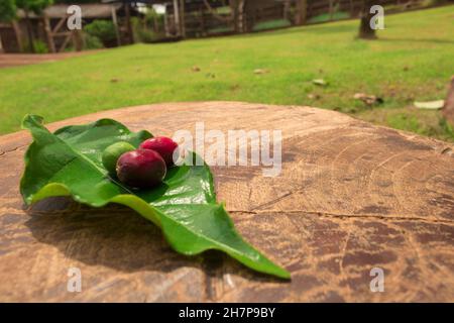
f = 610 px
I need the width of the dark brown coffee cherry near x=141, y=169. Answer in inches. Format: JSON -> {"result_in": 0.5}
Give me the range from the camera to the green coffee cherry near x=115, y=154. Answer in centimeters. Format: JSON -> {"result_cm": 20.0}
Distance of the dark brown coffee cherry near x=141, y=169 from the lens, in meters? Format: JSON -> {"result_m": 0.198}
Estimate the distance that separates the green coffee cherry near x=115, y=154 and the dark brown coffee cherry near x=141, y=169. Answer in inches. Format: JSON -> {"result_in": 0.4}
